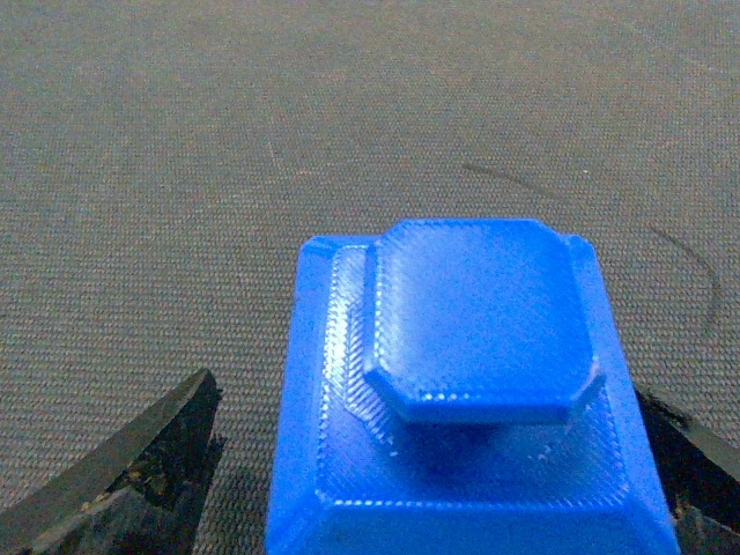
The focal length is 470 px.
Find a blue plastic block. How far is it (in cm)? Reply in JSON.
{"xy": [460, 413], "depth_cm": 5.3}
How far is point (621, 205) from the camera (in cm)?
16.1
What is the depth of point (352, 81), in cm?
20.8
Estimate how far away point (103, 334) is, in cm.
13.4
